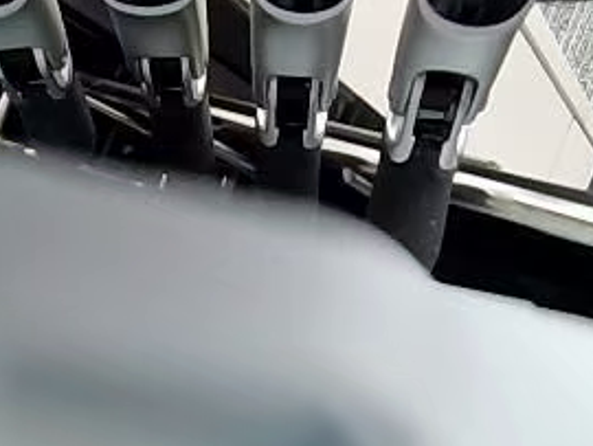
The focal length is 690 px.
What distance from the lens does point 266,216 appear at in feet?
0.31

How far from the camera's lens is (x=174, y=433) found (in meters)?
0.08

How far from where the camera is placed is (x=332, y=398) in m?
0.09

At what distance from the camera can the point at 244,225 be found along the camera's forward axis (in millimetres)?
91

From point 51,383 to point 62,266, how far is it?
0.57 inches

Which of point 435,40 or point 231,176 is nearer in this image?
point 435,40

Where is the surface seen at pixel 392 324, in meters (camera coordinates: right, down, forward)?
(0.012, 0.013, 0.091)

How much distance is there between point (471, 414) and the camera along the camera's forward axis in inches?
3.53

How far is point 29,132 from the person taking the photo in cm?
12.7

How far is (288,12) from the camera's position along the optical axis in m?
0.10

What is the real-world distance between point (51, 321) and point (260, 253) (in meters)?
0.03

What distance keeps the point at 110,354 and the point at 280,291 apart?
0.88 inches

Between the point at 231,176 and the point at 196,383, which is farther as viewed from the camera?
the point at 231,176

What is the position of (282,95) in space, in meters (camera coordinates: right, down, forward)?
(-0.003, -0.023, 0.125)

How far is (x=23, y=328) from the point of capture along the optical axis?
85mm

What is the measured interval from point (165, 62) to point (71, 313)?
0.197 feet

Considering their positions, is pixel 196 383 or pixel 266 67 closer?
pixel 196 383

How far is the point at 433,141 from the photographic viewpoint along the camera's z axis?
11.9 cm

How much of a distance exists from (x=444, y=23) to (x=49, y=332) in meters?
0.07

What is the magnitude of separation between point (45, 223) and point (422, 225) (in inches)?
2.31

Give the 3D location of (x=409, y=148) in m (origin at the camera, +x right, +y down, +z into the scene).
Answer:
(0.019, -0.013, 0.120)
